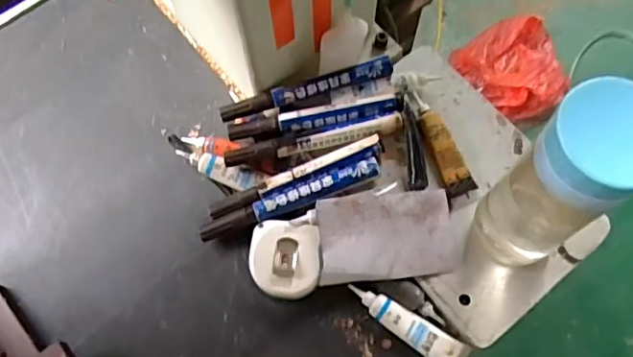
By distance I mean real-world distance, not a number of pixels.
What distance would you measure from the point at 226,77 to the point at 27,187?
21.8 cm

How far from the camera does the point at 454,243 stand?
0.502 meters

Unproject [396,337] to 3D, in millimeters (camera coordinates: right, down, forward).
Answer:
(67, 133, 490)

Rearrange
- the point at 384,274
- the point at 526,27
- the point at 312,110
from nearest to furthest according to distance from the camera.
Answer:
the point at 384,274
the point at 312,110
the point at 526,27

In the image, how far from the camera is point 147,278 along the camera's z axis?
520 mm

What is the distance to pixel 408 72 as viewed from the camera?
0.555m

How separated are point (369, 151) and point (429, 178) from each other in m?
0.060

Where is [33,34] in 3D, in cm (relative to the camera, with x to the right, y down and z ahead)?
(-30.1, -15.3, 62.1)

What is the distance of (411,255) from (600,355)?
95.9cm

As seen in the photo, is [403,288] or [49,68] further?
[49,68]

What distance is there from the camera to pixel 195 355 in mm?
494

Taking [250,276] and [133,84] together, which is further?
[133,84]

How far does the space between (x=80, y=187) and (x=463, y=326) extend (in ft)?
1.210

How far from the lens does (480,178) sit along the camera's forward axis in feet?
1.734

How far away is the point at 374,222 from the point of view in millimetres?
499

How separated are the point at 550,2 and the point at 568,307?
812 millimetres

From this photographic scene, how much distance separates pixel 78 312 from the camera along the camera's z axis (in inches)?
20.17

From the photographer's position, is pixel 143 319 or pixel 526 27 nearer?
pixel 143 319

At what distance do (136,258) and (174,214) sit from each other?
0.051m

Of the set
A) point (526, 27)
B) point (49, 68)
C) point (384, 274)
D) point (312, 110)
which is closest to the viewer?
point (384, 274)

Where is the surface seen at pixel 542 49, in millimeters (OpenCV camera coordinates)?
(567, -324, 1470)

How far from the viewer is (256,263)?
0.499 meters

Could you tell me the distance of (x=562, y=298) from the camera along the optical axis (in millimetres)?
1271
